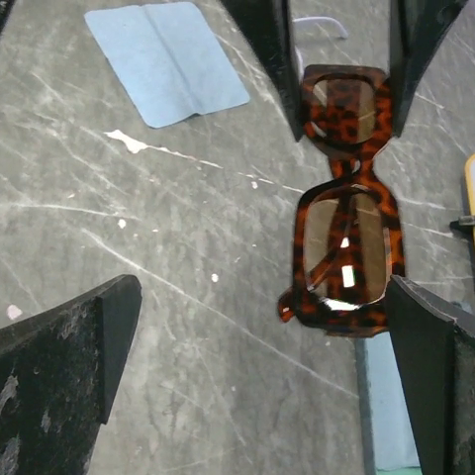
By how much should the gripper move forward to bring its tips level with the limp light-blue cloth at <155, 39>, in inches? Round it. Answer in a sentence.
The limp light-blue cloth at <155, 39> lies ahead of the gripper tips, along the gripper axis, by 15 in.
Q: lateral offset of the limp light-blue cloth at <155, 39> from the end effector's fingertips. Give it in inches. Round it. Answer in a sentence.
With respect to the gripper tips, the lateral displacement of the limp light-blue cloth at <155, 39> is 5 in to the left.
